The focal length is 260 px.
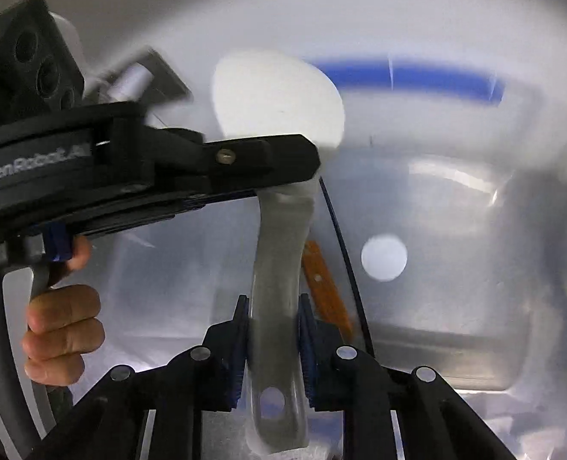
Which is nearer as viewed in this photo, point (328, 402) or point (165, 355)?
point (328, 402)

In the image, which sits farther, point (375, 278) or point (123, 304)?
point (123, 304)

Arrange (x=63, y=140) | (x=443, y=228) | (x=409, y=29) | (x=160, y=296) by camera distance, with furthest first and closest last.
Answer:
(x=160, y=296) → (x=443, y=228) → (x=409, y=29) → (x=63, y=140)

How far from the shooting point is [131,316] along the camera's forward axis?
1.237 ft

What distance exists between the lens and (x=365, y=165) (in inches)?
12.76

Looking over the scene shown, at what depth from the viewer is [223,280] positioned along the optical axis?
1.116 ft

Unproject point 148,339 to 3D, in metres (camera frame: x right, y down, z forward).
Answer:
(-0.211, 0.173, 0.351)

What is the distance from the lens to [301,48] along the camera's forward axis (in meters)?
0.237

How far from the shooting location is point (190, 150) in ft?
0.254

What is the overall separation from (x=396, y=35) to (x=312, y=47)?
92 millimetres

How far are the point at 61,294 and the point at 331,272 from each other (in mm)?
259

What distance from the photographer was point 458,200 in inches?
10.51

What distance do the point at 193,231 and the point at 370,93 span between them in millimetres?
315

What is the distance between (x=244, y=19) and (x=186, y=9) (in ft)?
0.213

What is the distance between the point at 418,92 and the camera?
0.249 m

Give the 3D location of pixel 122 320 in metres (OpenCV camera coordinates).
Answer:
(-0.279, 0.160, 0.380)

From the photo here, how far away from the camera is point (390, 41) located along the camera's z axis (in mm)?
199

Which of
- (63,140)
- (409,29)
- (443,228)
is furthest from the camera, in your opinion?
(443,228)

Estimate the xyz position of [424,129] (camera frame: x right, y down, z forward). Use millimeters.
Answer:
(190, -133, 300)

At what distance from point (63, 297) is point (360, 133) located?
14.36 inches

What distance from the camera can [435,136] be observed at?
0.297 metres

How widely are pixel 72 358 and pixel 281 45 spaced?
31.9 cm

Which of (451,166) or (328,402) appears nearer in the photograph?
(328,402)
